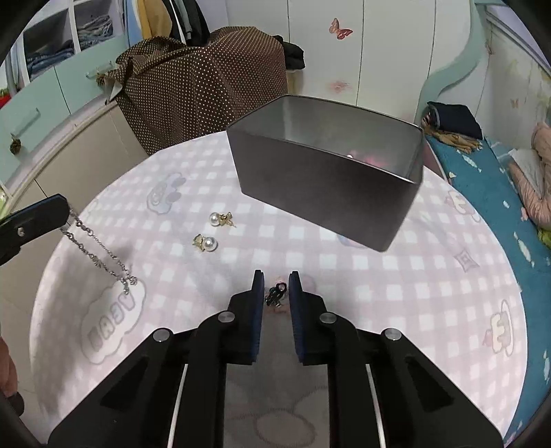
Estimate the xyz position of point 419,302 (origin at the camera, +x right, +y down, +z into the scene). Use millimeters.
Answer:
(101, 55, 117)

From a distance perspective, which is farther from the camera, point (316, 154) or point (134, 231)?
point (134, 231)

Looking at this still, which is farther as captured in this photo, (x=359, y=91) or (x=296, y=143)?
(x=359, y=91)

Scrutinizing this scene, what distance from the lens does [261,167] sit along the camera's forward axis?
156 mm

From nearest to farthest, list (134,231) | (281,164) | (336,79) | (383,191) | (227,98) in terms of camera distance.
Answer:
(383,191), (281,164), (134,231), (227,98), (336,79)

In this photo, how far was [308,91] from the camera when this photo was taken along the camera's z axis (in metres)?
1.067

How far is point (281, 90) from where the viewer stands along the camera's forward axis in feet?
2.458

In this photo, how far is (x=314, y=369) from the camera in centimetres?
10.1

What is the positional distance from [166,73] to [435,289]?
75.3 centimetres

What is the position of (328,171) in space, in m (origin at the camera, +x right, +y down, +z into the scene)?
(0.032, -0.032, 0.124)

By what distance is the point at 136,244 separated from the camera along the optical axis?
0.172 meters

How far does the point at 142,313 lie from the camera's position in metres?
0.129

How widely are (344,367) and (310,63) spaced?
4.249 feet

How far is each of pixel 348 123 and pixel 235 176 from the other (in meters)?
0.127

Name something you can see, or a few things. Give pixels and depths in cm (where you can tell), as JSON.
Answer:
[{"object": "grey metal box", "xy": [330, 186], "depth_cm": 13.2}, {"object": "desk", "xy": [430, 275], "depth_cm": 12.7}, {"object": "small dark trinket", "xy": [275, 294], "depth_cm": 13.2}, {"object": "silver chain", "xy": [99, 258]}]

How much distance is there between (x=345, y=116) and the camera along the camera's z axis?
17.5 cm

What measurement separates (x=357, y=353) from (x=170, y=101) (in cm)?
74.6

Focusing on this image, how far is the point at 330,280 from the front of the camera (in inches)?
5.42
